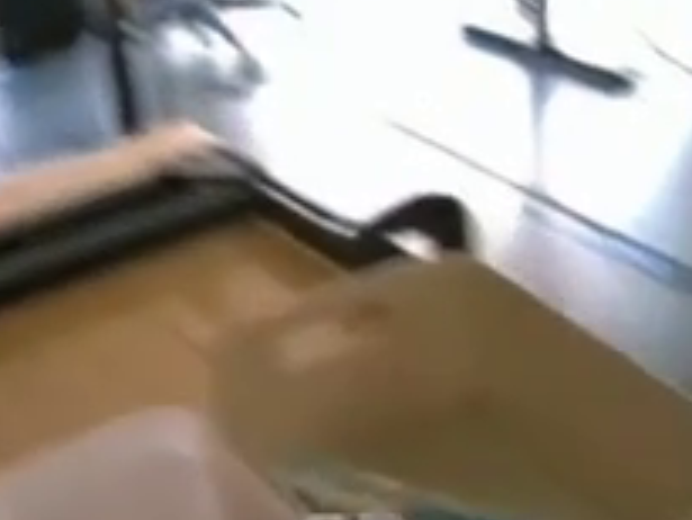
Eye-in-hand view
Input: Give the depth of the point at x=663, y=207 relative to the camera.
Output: 2480 millimeters.
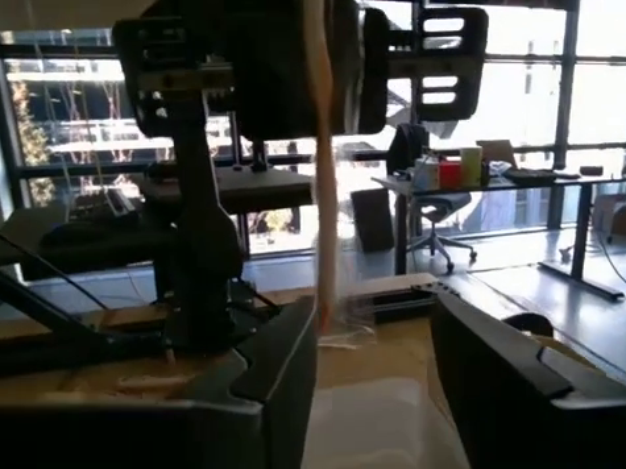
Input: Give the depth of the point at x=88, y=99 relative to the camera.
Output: 3234 millimeters.
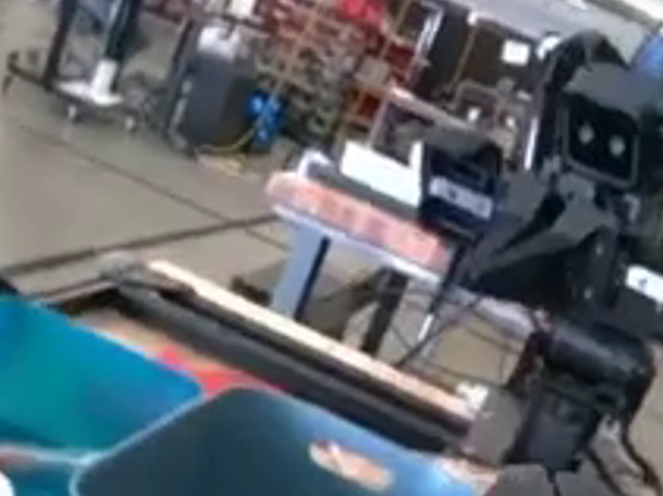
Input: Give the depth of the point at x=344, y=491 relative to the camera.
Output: 574 millimeters.
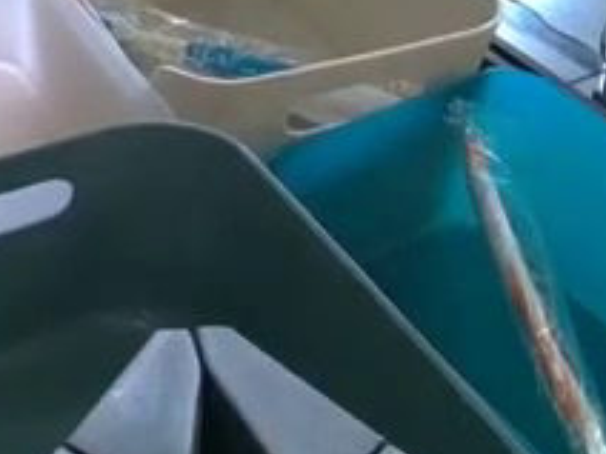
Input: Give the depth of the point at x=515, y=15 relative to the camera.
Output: 2179 millimeters.
